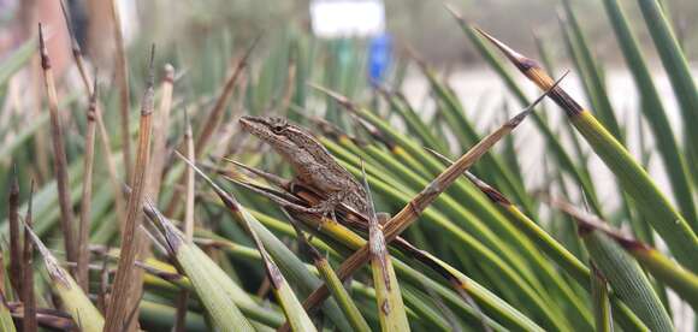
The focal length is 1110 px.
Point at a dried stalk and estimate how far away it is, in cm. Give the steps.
Pixel: (421, 196)
Opposite edges: (303, 302), (563, 76)
Size in the image = √((563 - 303)² + (302 - 76)²) = 344 px
Real size ≈ 11.7 cm
Distance = focal length · real size / size in the image = 1110 · 11.7 / 344 = 37.8 cm
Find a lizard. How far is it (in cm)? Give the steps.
Pixel: (309, 164)
Opposite edges: (244, 116), (366, 214)
Size in the image = √((366 - 244)² + (214 - 116)²) = 156 px
Real size ≈ 6.7 cm
Distance = focal length · real size / size in the image = 1110 · 6.7 / 156 = 47.7 cm
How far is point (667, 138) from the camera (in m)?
0.456
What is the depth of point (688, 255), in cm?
38.4
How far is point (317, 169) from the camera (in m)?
0.461
